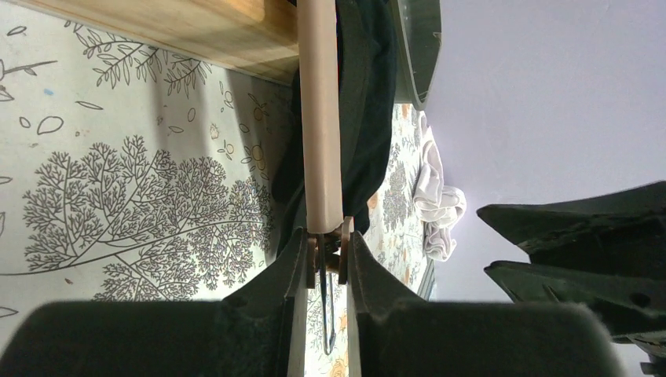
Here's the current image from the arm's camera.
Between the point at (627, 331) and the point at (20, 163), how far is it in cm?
approx. 30.7 centimeters

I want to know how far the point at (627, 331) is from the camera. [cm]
approx. 20.5 centimeters

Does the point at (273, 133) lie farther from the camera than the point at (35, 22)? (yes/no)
yes

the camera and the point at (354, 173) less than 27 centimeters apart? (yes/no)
yes

